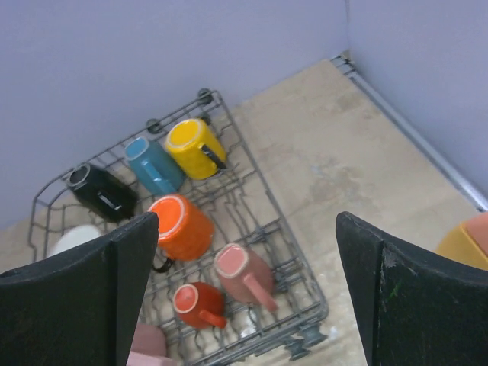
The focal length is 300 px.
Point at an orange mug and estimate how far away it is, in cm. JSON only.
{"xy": [199, 303], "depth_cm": 39.8}
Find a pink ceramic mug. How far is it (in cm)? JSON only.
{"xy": [245, 274], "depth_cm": 36.4}
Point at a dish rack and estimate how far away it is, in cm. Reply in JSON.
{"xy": [236, 197], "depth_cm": 54.0}
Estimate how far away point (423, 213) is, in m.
0.422
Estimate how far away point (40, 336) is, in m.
0.068
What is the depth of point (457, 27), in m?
0.352
